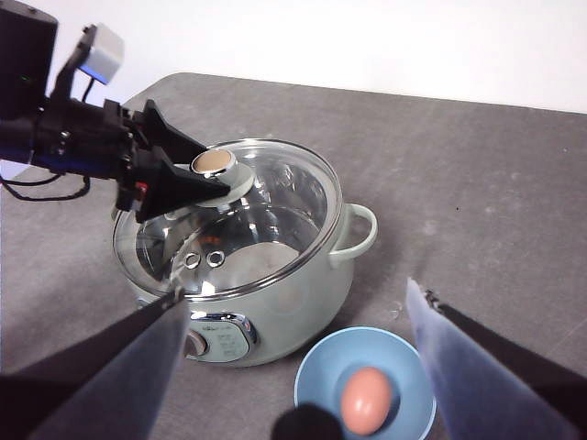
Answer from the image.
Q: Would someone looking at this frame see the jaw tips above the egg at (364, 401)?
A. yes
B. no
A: A.
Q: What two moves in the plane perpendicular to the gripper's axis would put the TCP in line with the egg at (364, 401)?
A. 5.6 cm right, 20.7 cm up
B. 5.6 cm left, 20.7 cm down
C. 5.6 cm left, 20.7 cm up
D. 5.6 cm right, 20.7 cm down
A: D.
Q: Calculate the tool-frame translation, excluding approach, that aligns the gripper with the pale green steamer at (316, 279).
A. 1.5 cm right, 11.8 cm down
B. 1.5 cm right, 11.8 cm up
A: A.
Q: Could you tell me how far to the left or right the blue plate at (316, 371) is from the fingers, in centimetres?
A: 1.5 cm right
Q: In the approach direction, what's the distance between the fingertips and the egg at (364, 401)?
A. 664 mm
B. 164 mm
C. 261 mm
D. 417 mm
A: B.
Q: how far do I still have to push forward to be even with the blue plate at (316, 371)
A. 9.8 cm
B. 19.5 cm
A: B.
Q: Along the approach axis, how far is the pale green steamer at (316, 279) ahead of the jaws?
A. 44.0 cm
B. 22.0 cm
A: B.
